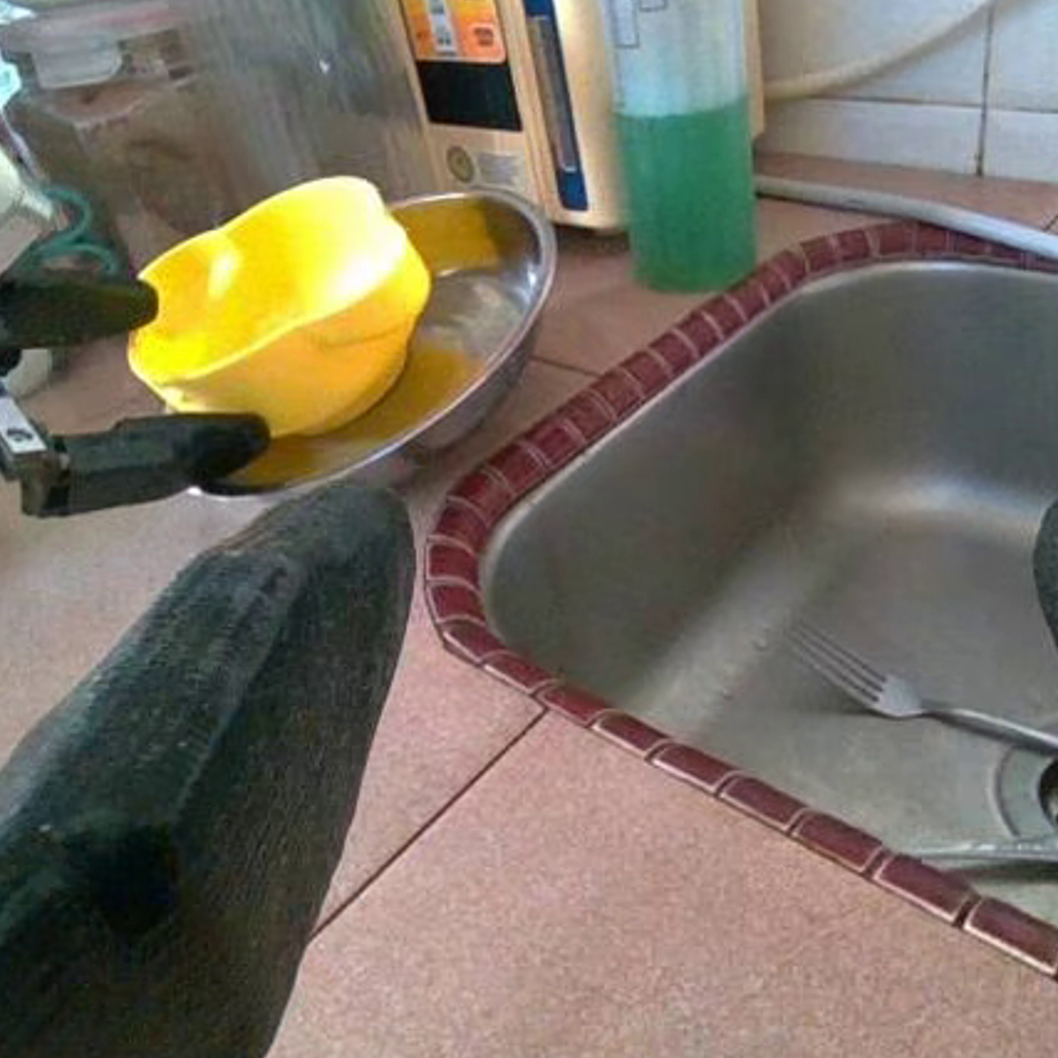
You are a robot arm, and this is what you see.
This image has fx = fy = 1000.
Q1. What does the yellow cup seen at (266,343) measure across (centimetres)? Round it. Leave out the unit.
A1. 10

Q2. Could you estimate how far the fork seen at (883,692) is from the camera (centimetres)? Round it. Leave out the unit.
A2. 46

